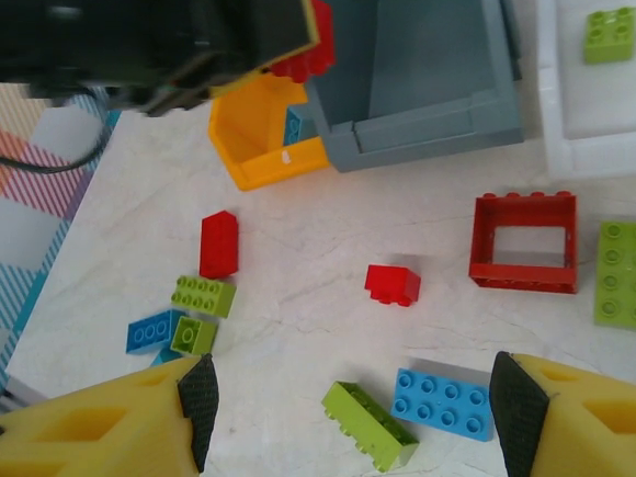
the small red lego at pixel (217,240) depth estimate (millimetres)	430
sideways move to the small lime green lego at pixel (378,433) (millimetres)	right by 19
axial distance tip to the small lime green lego at pixel (378,433) (millimetres)	118
fingertip-to-small red lego at pixel (217,240) lateral offset (millimetres)	left by 131
